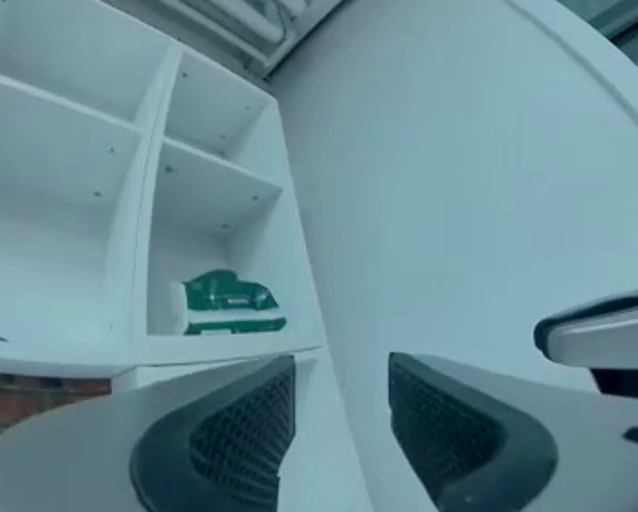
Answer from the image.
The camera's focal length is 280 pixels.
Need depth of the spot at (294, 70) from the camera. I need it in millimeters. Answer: 1246 mm
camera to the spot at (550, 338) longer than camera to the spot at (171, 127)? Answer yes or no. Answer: no
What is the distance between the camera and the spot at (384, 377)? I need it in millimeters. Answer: 735 mm
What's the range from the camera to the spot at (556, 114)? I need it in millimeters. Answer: 465 mm
